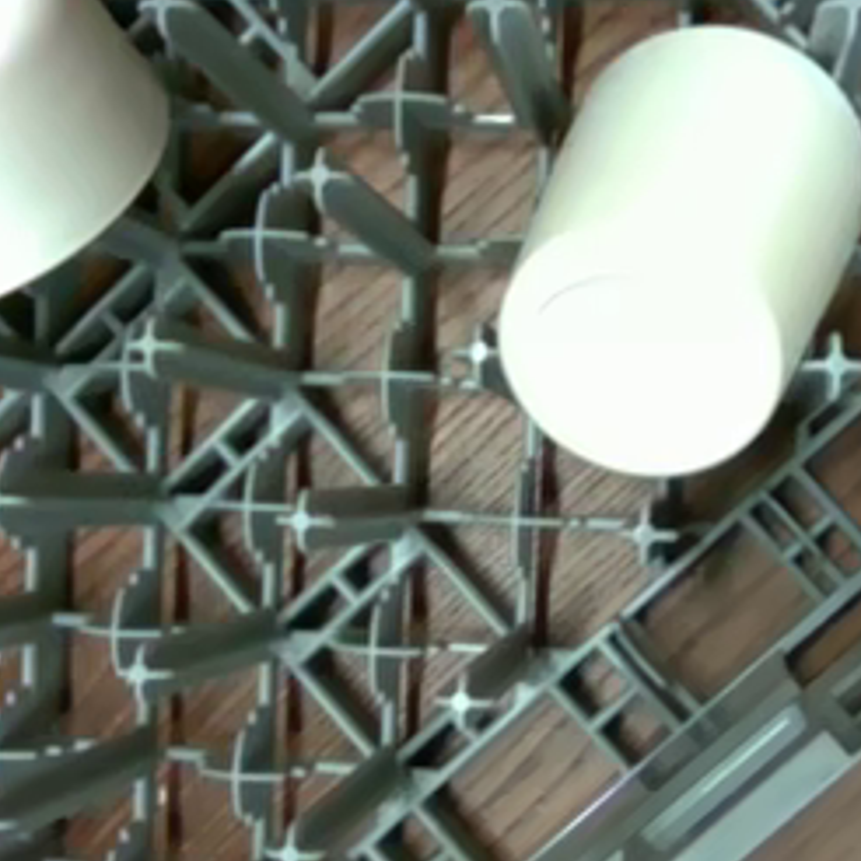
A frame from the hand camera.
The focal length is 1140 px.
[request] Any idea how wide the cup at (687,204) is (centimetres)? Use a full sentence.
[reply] The true width of the cup at (687,204) is 6.0 centimetres.
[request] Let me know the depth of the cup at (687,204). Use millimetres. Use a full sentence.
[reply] The cup at (687,204) lies at roughly 211 millimetres from the camera.
